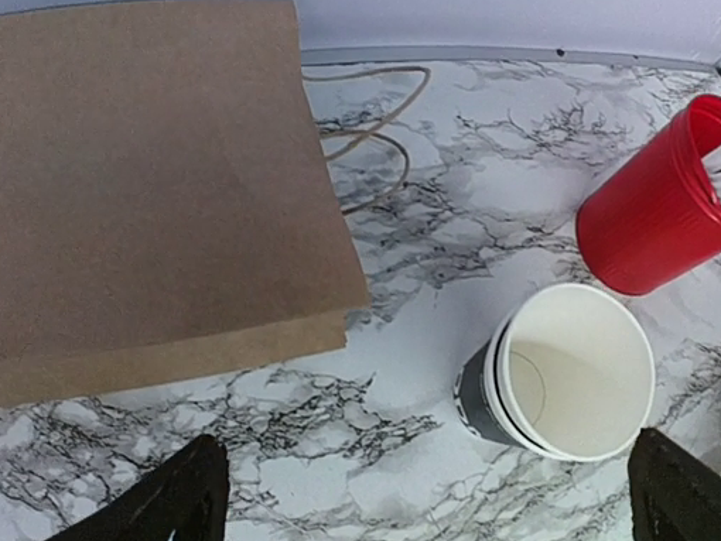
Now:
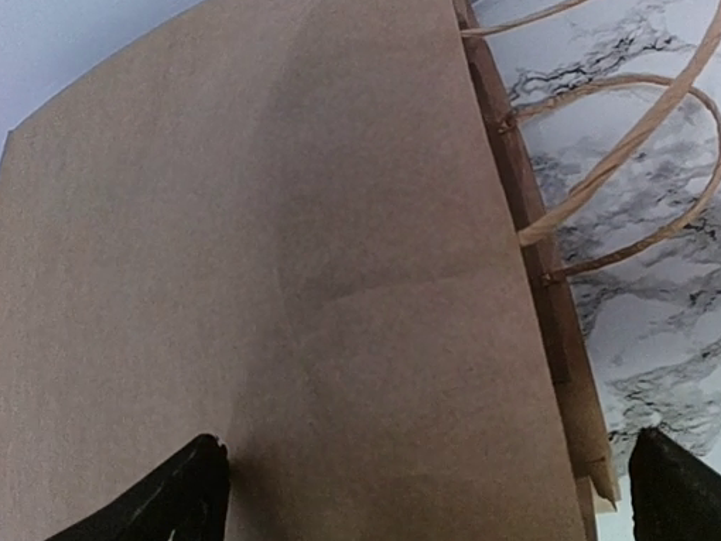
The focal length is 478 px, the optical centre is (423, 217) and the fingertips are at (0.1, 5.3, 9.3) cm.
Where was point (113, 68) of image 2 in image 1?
[55, 19]
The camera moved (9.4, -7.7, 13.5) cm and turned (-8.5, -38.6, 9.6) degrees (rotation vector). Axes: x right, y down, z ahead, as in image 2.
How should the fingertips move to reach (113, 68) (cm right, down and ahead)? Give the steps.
In image 1: (55, 19)
Lens distortion: too large to triangulate
Depth by eye ≈ 20.7 cm
Right of the camera ≈ -16.3 cm
Down from the camera ≈ -7.8 cm
Offset = (right, down, depth) - fingertips = (-16.3, -7.8, 20.7) - (0.1, 5.3, 9.3) = (-16.4, -13.1, 11.4) cm
Is that point where the fingertips would close? no
